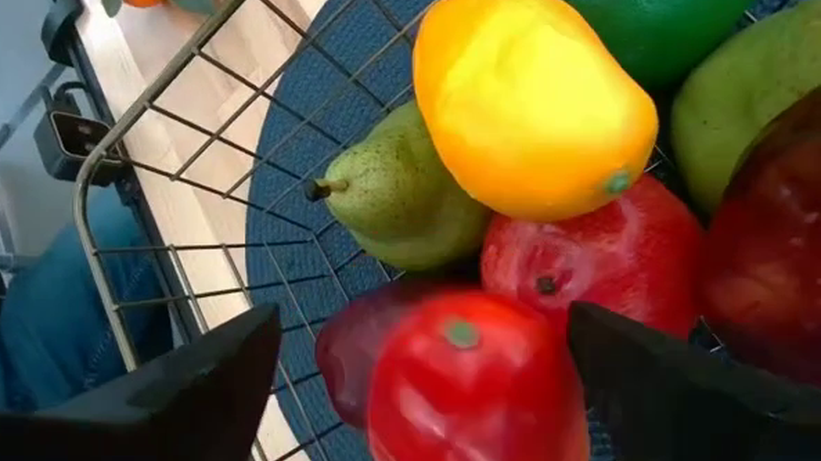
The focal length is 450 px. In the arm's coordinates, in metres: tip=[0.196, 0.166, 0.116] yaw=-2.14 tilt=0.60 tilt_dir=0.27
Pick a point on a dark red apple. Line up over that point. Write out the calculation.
Dark red apple: at (614, 258)
Spot straight below the gripper: (449, 308)
Offset right in the picture ~ 0.042 m
Offset up in the picture ~ 0.015 m
Picture right, in the arm's axes = (cos(yaw), sin(yaw)) = (cos(-2.14), sin(-2.14)) = (-0.539, -0.842)
Picture up, in the arm's axes = (-sin(yaw), cos(yaw)) = (0.842, -0.539)
Move = offset right * picture right + offset up * picture up = 0.042 * (-0.539, -0.842) + 0.015 * (0.842, -0.539) = (-0.010, -0.043) m
New position = tip + move = (0.196, 0.166) + (-0.010, -0.043) = (0.186, 0.123) m
Length of the move = sqrt((-0.010)**2 + (-0.043)**2) = 0.044 m
Lined up before moving (within 0.02 m)? 0.044 >= 0.02, so no
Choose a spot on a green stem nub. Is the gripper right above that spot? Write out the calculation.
Green stem nub: at (463, 334)
Spot straight below the gripper: (449, 308)
Offset right in the picture ~ 0.005 m
Offset up in the picture ~ -0.006 m
Picture right, in the arm's axes = (cos(yaw), sin(yaw)) = (cos(-2.14), sin(-2.14)) = (-0.539, -0.842)
Picture up, in the arm's axes = (-sin(yaw), cos(yaw)) = (0.842, -0.539)
Move = offset right * picture right + offset up * picture up = 0.005 * (-0.539, -0.842) + (-0.006) * (0.842, -0.539) = (-0.008, -0.001) m
New position = tip + move = (0.196, 0.166) + (-0.008, -0.001) = (0.188, 0.165) m
Length of the move = sqrt((-0.008)**2 + (-0.001)**2) = 0.008 m
Lined up (within 0.02 m)? 0.008 < 0.02, so yes
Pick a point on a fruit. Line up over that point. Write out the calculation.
Fruit: at (542, 116)
Spot straight below the gripper: (449, 308)
Offset right in the picture ~ 0.026 m
Offset up in the picture ~ 0.050 m
Picture right, in the arm's axes = (cos(yaw), sin(yaw)) = (cos(-2.14), sin(-2.14)) = (-0.539, -0.842)
Picture up, in the arm's axes = (-sin(yaw), cos(yaw)) = (0.842, -0.539)
Move = offset right * picture right + offset up * picture up = 0.026 * (-0.539, -0.842) + 0.050 * (0.842, -0.539) = (0.028, -0.049) m
New position = tip + move = (0.196, 0.166) + (0.028, -0.049) = (0.224, 0.117) m
Length of the move = sqrt(0.028**2 + (-0.049)**2) = 0.056 m
Lined up before moving (within 0.02 m)? 0.056 >= 0.02, so no
